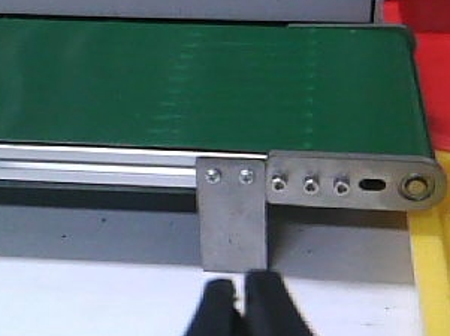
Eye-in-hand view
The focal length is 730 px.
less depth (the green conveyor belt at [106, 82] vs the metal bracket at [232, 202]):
the metal bracket
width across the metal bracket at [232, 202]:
0.03 meters
